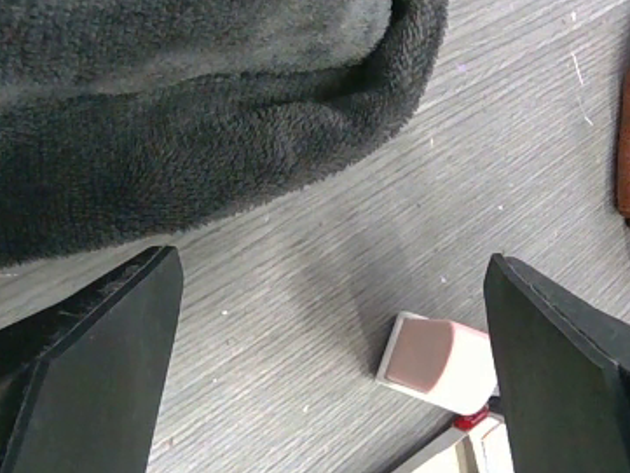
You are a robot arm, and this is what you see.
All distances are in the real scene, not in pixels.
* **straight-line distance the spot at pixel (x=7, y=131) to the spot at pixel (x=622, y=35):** 31.4 centimetres
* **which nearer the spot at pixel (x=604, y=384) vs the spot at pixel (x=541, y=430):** the spot at pixel (x=604, y=384)
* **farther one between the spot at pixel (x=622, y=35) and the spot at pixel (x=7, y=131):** the spot at pixel (x=622, y=35)
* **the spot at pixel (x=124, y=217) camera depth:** 14.6 centimetres
